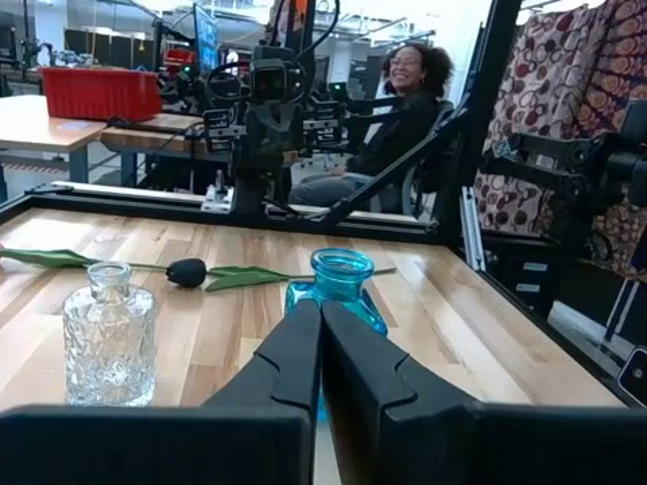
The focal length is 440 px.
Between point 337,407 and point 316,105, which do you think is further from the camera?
point 316,105

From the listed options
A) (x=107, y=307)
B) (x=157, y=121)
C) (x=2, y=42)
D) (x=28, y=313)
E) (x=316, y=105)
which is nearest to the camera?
(x=107, y=307)

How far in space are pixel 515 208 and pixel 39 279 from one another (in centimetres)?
309.7

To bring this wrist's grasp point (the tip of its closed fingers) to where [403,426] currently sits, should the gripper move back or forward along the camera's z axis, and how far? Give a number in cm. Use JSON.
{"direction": "back", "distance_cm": 5.3}

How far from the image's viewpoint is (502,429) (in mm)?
38

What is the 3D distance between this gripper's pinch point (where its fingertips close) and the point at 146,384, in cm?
25.1

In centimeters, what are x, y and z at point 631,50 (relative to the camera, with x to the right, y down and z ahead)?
(154.2, -96.8, 233.7)

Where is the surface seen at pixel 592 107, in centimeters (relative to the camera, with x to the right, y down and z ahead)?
(148.3, -75.2, 255.1)

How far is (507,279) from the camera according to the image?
838 mm

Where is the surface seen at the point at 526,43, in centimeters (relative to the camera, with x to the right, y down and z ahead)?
(143.4, -141.6, 323.6)

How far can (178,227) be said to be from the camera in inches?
27.46

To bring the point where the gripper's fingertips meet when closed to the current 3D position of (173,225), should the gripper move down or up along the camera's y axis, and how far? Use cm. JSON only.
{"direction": "up", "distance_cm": 4.8}

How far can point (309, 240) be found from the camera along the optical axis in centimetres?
72.8

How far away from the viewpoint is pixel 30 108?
1.909 m

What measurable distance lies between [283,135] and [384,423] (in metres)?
0.528

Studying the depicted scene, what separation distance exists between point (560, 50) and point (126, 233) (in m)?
3.111

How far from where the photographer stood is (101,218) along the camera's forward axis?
2.223 ft

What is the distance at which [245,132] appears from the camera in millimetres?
567

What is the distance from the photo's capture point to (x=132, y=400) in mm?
294

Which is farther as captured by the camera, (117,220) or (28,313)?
(117,220)

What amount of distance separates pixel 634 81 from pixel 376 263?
7.693 ft

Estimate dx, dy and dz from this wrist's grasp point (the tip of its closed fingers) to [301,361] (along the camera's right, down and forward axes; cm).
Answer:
(-0.4, 0.0, -3.8)

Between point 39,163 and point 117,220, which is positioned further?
point 39,163

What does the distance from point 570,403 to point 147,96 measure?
1989 mm

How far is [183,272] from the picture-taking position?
19.89 inches

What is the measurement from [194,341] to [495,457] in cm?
40.0

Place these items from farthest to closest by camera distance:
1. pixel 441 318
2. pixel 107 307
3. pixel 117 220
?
pixel 117 220 → pixel 441 318 → pixel 107 307
